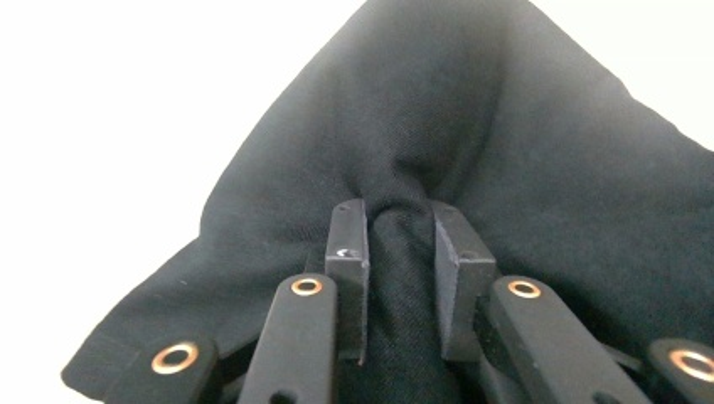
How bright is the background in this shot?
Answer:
Very bright, nearly washed-out white
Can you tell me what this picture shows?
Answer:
A robotic gripper's two dark fingers are positioned around a bunched-up fold of black fabric against a white background.
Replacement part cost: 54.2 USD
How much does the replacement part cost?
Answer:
The replacement part costs 54.2 USD.
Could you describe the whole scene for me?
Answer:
A piece of dark fabric fills much of the view, spread out with folds rising toward the middle. Two dark gripper fingers, with arms that have copper-coloured rings at their joints, come in from the bottom on either side of a fold. Everything behind the fabric is plain and white.
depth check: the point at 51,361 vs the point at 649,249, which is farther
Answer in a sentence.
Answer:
The point at 51,361 lies farther out.
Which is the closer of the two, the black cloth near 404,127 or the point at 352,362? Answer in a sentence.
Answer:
The closer one is the point at 352,362.
